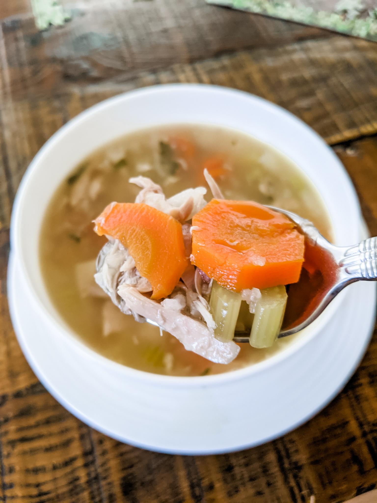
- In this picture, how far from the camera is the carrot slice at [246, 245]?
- 13.4 cm
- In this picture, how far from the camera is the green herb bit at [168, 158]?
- 19.4 cm
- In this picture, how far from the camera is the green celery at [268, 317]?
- 12.8 cm
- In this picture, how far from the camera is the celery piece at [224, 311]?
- 13.1 cm
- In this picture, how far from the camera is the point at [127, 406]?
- 14.7 cm
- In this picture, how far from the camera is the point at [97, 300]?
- 16.9 cm
